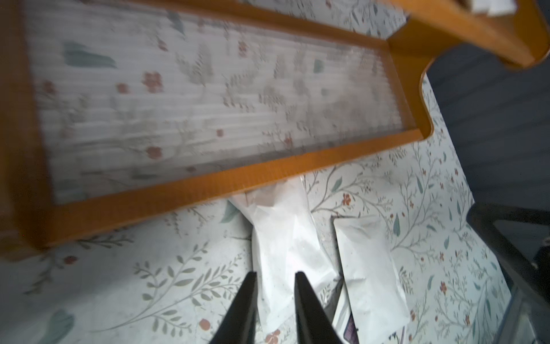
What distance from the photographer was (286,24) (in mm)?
258

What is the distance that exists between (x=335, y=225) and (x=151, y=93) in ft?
0.74

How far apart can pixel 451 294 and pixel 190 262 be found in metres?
0.42

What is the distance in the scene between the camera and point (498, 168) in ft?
1.48

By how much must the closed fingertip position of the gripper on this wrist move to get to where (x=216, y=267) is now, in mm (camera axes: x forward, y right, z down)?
(67, -49, 25)

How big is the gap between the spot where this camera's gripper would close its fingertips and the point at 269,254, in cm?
8.0

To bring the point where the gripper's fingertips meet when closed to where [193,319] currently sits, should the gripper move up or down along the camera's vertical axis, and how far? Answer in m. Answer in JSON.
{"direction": "down", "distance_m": 0.055}

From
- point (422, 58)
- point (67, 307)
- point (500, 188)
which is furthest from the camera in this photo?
point (500, 188)

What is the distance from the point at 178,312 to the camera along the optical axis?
143 mm

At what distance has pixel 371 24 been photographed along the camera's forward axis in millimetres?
397

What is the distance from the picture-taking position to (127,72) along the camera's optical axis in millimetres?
161

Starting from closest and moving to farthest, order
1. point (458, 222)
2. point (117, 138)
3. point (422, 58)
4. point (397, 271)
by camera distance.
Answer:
point (117, 138) < point (397, 271) < point (422, 58) < point (458, 222)

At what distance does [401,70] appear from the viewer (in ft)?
1.16

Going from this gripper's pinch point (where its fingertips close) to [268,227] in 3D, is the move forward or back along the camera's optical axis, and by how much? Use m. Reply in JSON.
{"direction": "forward", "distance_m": 0.081}

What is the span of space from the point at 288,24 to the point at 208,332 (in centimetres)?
33.0

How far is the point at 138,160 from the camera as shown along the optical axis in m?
0.15

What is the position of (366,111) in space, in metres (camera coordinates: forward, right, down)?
(0.313, 0.149, -0.091)

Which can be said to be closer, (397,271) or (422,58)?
(397,271)

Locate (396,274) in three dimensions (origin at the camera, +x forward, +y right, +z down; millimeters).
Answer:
(253, 161, 126)

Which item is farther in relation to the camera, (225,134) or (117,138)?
(225,134)

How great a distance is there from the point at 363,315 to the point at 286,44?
318mm

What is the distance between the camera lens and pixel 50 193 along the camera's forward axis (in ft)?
0.41

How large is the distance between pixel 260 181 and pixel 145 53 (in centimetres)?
14.8

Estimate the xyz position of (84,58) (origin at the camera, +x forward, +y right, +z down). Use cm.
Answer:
(14.9, -14.7, -8.2)

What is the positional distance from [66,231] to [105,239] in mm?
28

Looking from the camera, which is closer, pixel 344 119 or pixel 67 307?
pixel 67 307

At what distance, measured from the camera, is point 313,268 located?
0.20 m
